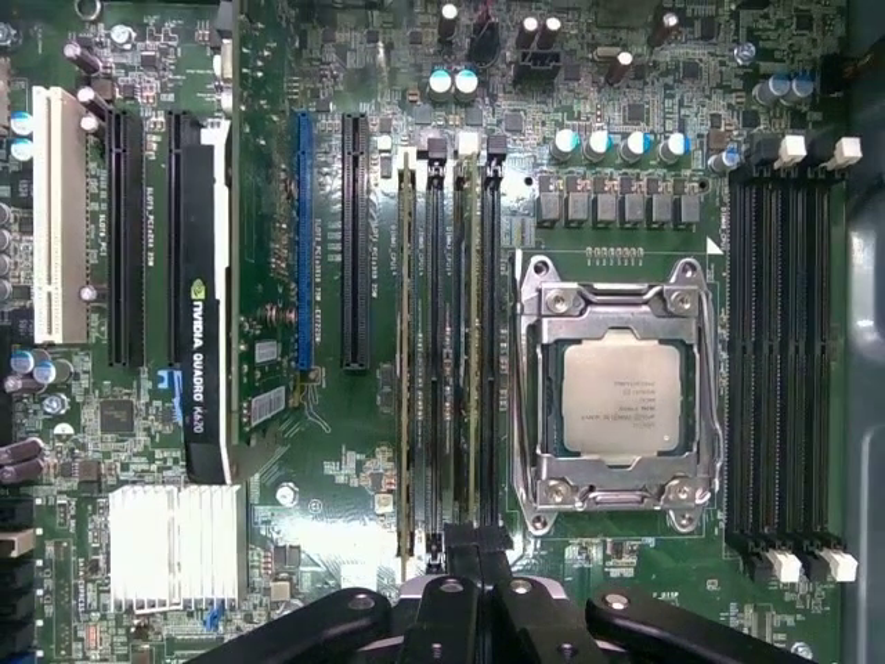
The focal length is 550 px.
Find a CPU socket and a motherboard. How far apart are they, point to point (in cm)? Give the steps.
CPU socket: pixel (616, 429), depth ≈ 19.7 cm
Motherboard: pixel (367, 275), depth ≈ 19.9 cm
Difference in the image plane ≈ 10.6 cm
Depth difference = 19.9 − 19.7 = 0.2 cm
Straight-line distance = √(difference in the image plane² + depth difference²) = √(10.6² + 0.2²) = 10.6 cm
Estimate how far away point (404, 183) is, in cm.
18.5
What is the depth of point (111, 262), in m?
0.188
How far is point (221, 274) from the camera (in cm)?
13.0
